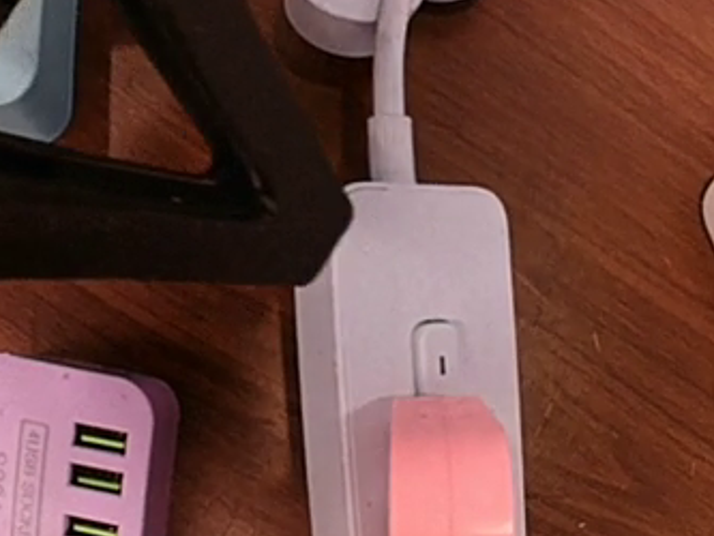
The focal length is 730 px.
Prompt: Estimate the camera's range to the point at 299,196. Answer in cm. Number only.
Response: 10.6

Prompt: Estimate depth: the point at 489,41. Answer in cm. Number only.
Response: 21.2

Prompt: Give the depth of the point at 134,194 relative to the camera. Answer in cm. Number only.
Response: 9.3

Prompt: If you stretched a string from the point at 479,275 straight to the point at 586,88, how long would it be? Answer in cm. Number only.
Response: 9.3

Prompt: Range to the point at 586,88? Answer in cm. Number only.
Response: 21.2

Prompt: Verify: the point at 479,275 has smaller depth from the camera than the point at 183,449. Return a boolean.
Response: true

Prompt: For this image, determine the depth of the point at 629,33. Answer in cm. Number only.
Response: 21.6

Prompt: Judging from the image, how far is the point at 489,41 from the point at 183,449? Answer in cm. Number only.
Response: 14.8

